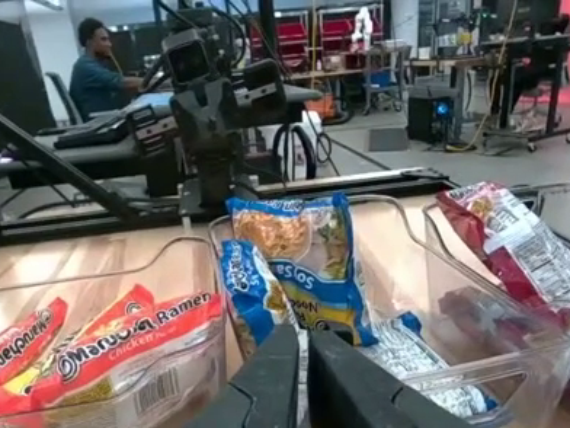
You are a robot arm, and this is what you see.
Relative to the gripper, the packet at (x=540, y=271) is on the right.
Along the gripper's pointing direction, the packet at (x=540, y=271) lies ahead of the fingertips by seven inches.
